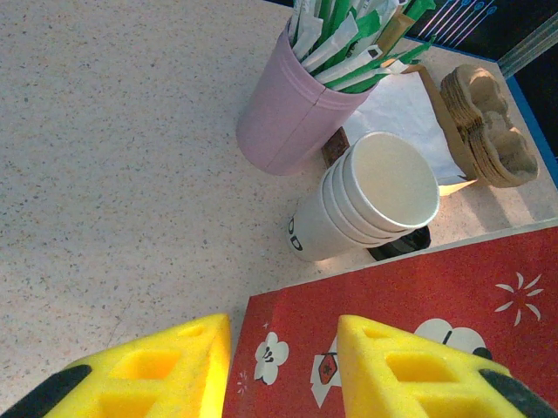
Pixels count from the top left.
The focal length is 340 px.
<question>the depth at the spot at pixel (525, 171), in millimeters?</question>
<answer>522 mm</answer>
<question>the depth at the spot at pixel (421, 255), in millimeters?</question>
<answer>177 mm</answer>
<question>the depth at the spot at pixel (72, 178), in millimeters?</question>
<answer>333 mm</answer>
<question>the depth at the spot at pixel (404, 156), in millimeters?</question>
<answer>301 mm</answer>
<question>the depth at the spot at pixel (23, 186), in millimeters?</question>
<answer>313 mm</answer>
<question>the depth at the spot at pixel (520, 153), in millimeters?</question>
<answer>545 mm</answer>
